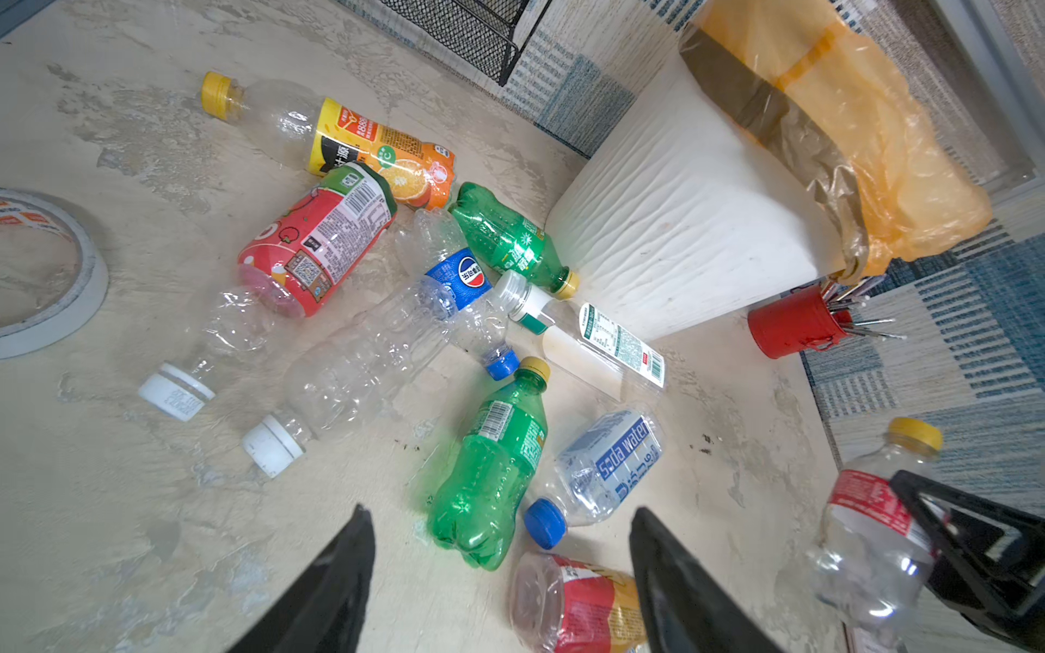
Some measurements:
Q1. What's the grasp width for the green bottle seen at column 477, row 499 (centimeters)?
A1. 6 centimetres

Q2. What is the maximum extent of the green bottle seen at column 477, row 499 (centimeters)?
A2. 15 centimetres

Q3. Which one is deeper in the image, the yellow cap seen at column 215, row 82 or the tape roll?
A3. The yellow cap

